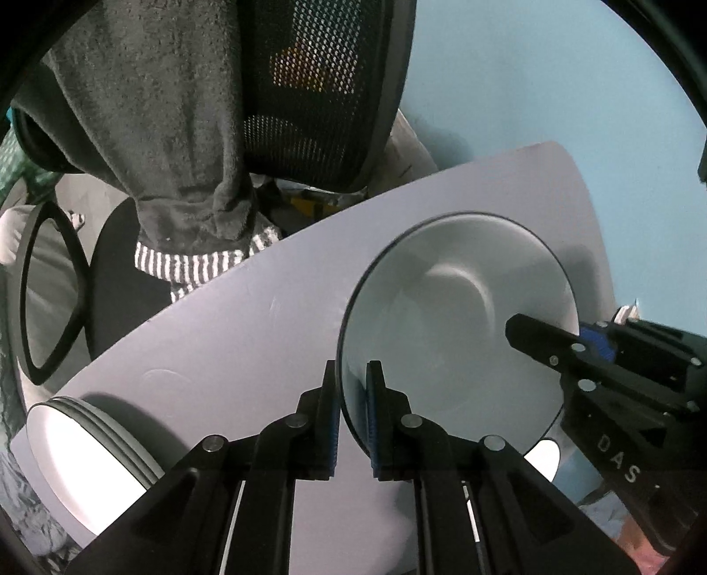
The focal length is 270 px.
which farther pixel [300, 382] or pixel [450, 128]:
pixel [450, 128]
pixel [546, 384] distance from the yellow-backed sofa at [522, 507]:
not in the image
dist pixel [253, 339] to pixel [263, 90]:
19.6 centimeters
